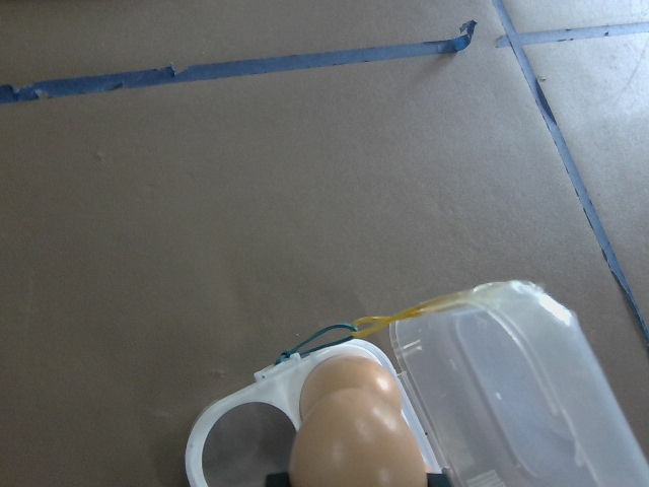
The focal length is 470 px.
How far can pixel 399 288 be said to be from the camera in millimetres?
283

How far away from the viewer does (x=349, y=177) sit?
292 millimetres

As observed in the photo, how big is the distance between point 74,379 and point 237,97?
175 mm

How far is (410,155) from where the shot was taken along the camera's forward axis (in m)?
0.312

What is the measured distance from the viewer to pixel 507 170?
337 millimetres

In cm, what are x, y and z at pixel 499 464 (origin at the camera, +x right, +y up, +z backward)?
(8.1, -10.1, -21.9)

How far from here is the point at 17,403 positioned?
0.206 meters

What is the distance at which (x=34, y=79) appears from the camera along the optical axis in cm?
24.5

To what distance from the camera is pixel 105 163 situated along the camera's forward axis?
24.6 cm

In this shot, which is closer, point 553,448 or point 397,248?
point 553,448

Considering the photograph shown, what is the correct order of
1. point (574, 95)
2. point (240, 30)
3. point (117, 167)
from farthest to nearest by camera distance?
point (574, 95), point (240, 30), point (117, 167)

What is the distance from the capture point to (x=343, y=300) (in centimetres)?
26.9

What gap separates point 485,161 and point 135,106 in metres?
0.230

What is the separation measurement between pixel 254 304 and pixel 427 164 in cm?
15.0

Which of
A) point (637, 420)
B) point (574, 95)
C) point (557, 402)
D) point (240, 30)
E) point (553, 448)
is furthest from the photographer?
point (574, 95)

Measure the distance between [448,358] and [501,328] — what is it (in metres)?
0.089

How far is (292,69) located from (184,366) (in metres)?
0.190

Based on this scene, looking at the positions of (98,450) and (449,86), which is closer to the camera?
(98,450)

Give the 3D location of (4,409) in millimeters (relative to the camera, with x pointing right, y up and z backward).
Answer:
(-139, -71, -203)

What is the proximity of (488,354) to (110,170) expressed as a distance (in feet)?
0.681

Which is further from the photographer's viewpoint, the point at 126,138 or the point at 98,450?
the point at 126,138

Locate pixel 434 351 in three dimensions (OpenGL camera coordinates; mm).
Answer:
(52, -50, -225)

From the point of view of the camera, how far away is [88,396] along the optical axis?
0.707 feet
